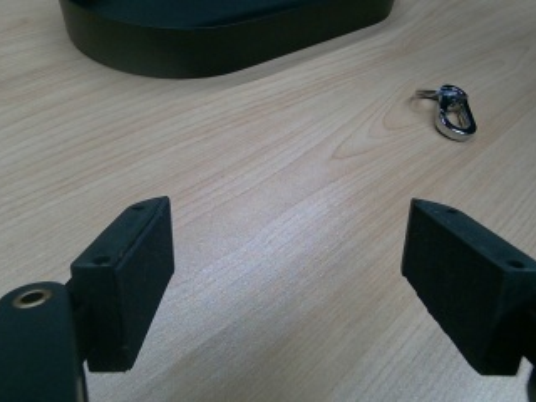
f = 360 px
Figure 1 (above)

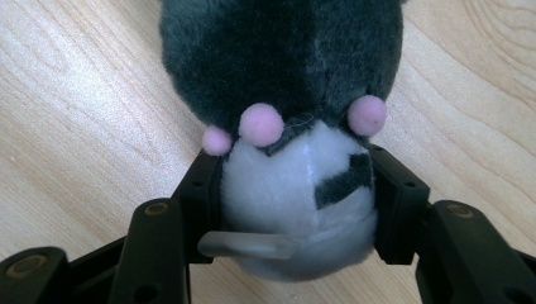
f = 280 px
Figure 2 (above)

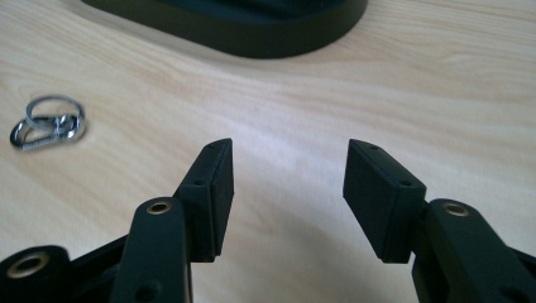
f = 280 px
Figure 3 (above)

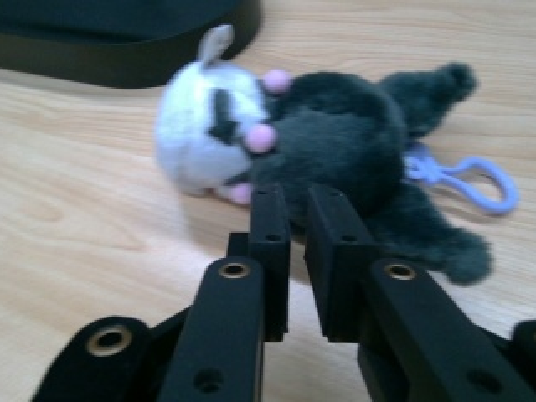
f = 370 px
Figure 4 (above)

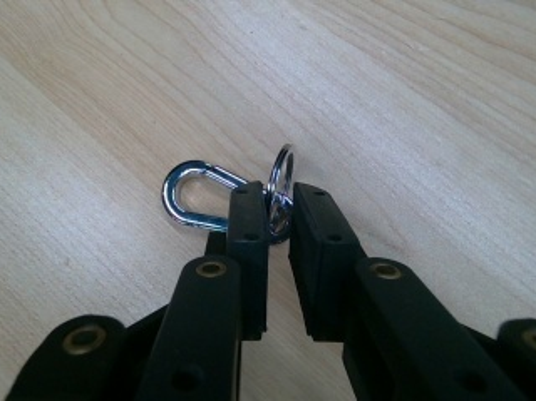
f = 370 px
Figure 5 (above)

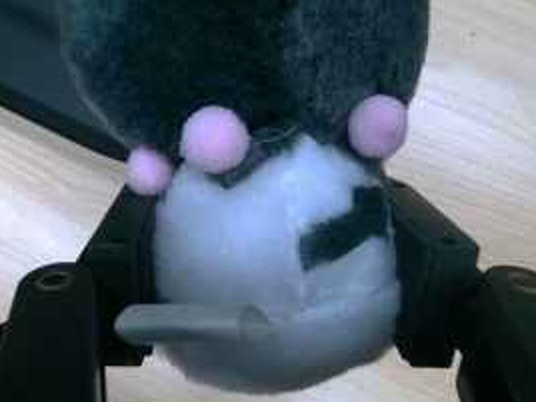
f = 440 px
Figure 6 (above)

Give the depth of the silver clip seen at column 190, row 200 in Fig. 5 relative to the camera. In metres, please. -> The camera is 0.130 m from the silver clip seen at column 190, row 200 in Fig. 5.
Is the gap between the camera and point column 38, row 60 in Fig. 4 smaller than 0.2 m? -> Nope.
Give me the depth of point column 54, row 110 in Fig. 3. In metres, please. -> It's roughly 0.191 m from the lens.
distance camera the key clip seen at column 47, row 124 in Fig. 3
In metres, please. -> 0.176 m.
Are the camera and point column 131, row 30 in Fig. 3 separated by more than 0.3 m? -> Nope.
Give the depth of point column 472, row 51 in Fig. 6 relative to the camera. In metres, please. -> 0.264 m, roughly.
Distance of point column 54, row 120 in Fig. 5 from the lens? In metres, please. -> It's 0.135 m away.
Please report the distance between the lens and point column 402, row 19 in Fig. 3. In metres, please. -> Around 0.200 m.
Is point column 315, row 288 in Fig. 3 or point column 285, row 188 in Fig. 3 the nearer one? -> Point column 315, row 288 in Fig. 3.
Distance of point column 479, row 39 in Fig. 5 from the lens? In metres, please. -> Point column 479, row 39 in Fig. 5 sits about 0.140 m away.
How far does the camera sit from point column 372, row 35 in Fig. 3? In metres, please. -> Around 0.195 m.
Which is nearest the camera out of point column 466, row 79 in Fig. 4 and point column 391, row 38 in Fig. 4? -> Point column 466, row 79 in Fig. 4.
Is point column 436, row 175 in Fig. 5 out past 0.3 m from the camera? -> Nope.
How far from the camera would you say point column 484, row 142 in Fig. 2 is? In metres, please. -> Looks like 0.123 m.
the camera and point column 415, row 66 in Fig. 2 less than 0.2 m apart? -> Yep.
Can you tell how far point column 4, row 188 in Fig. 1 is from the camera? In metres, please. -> About 0.152 m.
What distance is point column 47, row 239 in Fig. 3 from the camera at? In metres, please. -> I'd say 0.148 m.
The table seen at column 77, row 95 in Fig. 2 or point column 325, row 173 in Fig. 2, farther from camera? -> The table seen at column 77, row 95 in Fig. 2, I'd say.
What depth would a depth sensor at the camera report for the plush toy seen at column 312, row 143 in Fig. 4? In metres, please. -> About 0.124 m from the camera.
